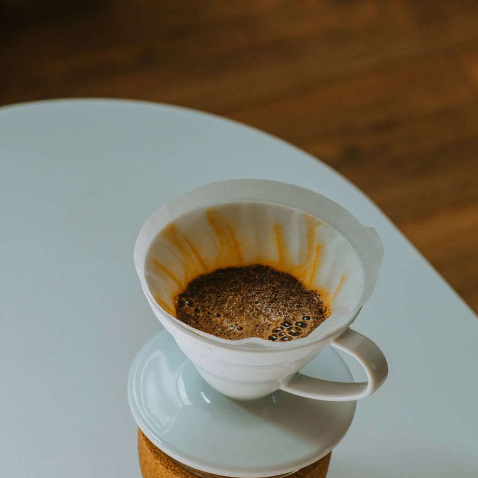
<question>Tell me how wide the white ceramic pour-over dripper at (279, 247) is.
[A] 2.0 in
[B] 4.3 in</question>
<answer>[B] 4.3 in</answer>
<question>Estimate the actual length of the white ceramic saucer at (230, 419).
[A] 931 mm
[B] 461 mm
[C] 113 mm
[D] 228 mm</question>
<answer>[C] 113 mm</answer>
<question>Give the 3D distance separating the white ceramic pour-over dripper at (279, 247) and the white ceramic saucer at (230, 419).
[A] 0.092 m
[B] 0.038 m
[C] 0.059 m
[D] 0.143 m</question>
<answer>[A] 0.092 m</answer>
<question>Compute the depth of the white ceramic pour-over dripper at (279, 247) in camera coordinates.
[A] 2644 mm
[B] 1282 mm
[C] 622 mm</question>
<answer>[C] 622 mm</answer>
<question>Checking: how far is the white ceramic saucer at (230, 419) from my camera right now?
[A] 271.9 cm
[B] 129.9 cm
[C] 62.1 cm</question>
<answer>[C] 62.1 cm</answer>
